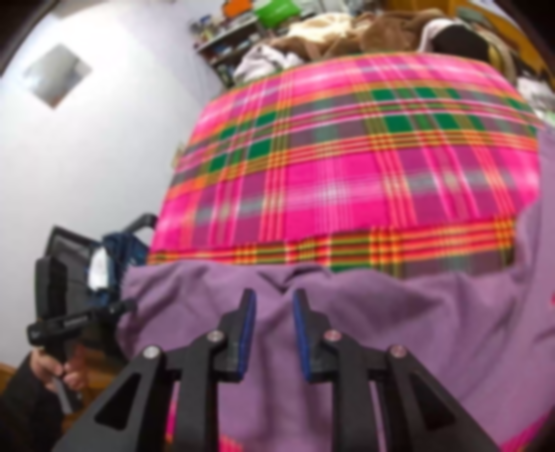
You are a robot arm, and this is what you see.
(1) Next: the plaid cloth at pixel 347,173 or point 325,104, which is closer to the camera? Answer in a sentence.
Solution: The plaid cloth at pixel 347,173 is closer to the camera.
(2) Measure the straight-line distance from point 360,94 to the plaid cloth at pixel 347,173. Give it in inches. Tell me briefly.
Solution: About 7.4in apart.
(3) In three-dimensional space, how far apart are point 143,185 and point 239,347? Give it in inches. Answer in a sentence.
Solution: It comes to 51.3in.
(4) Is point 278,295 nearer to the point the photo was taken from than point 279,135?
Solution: Yes.
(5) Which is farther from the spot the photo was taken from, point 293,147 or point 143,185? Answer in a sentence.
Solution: The farther one is point 143,185.
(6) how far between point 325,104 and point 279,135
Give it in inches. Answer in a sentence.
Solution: I get 4.0in.
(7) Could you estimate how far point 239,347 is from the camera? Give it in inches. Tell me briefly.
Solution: 2.9in, roughly.
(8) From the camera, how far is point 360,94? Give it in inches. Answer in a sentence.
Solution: That's 11.4in.
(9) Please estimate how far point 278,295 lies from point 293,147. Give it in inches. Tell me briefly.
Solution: Looks like 8.4in.
